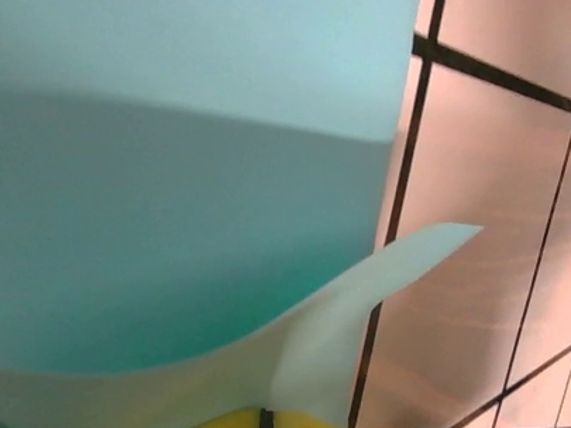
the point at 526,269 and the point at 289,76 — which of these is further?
the point at 526,269

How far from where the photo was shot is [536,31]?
141 millimetres

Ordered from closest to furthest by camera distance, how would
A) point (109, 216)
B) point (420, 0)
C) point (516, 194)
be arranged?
point (109, 216) < point (420, 0) < point (516, 194)

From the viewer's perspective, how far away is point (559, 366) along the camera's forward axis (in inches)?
9.99

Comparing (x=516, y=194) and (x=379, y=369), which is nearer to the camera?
(x=379, y=369)

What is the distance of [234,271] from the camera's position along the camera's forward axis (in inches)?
3.20

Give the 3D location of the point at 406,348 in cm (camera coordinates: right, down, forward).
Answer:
(2.8, 3.1, 13.1)

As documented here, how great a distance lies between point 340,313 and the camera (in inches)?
4.14

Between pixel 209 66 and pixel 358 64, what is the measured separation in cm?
3.1

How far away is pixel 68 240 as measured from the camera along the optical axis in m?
0.060

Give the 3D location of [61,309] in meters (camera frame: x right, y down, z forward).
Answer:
(-0.025, 0.011, 0.062)

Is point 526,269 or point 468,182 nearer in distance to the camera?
point 468,182

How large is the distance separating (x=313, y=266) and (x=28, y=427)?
0.166 feet

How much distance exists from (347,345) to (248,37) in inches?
2.50

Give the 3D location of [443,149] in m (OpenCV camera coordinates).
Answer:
(0.033, -0.013, 0.120)

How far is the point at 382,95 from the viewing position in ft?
0.323

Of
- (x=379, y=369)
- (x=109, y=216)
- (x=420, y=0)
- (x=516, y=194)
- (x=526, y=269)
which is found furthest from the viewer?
(x=526, y=269)

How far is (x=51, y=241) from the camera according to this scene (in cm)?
5.9

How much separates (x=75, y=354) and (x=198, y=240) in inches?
0.84

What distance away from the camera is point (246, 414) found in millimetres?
87

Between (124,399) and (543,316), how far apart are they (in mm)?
184

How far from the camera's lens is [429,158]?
0.381 feet

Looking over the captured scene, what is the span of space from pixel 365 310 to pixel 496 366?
9.6cm
